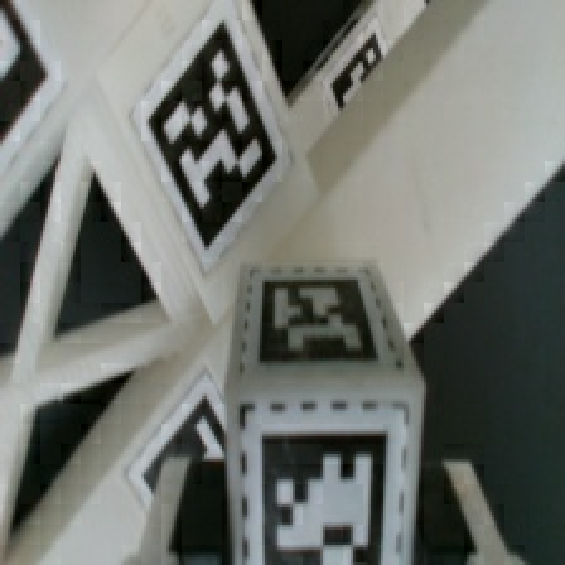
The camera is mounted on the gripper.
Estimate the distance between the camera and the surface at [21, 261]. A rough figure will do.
18 centimetres
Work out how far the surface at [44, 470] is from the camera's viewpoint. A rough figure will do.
20 centimetres
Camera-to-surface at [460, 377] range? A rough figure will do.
22 centimetres
